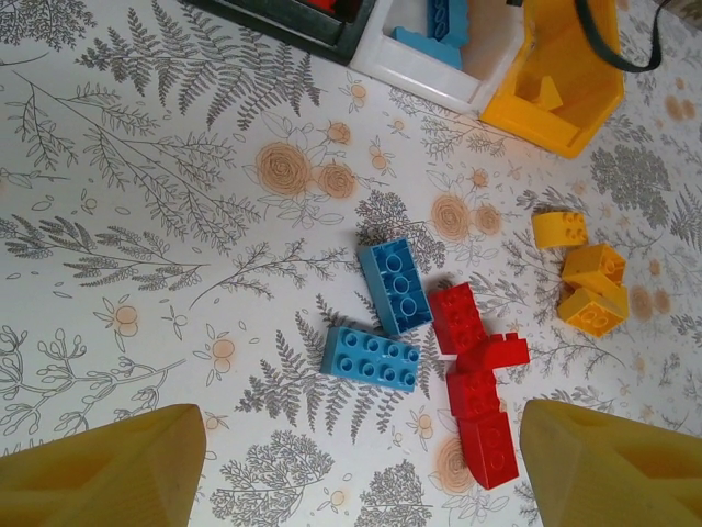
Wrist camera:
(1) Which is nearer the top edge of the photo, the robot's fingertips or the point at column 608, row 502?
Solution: The robot's fingertips.
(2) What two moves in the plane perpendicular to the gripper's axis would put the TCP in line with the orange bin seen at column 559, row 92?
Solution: 20.6 centimeters to the right, 4.0 centimeters up.
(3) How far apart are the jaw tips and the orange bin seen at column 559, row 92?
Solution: Roughly 44.8 centimeters.
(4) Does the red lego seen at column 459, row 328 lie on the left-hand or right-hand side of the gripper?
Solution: Right.
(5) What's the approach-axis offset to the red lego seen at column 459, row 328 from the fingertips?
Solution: Roughly 19.8 centimeters.
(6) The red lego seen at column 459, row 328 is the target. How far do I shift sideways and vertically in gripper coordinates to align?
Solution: 7.6 centimeters to the right, 11.1 centimeters down.
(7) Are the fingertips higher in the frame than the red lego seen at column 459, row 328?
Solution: No.
